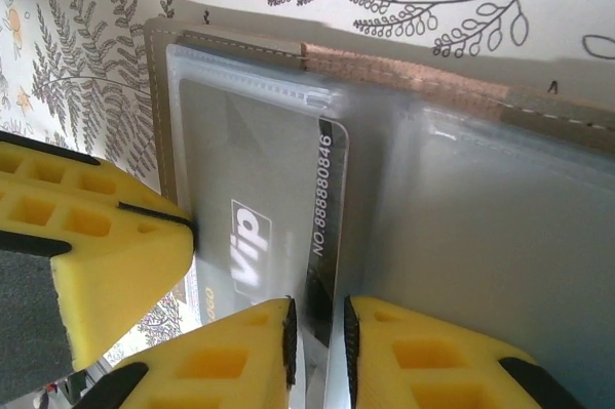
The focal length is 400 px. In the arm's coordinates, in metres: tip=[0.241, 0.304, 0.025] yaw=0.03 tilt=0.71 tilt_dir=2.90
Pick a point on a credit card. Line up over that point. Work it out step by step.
Credit card: pixel (241, 183)
Spot straight below the gripper: (321, 315)
Gap right in the image ≈ -0.023 m
Gap up in the image ≈ 0.028 m
Image right, in the arm's axes = (cos(yaw), sin(yaw)) = (cos(0.03), sin(0.03)) = (1.000, 0.030)
Image up, in the arm's axes = (-sin(yaw), cos(yaw)) = (-0.030, 1.000)
Move = gap right · image right + gap up · image up = -0.023 · (1.000, 0.030) + 0.028 · (-0.030, 1.000) = (-0.024, 0.027) m
Goal = tip + move = (0.241, 0.304) + (-0.024, 0.027) = (0.217, 0.331) m
Length of the move = √((-0.024)² + 0.027²) = 0.036 m
Lined up to begin with (within 0.02 m)? 0.036 ≥ 0.02, so no
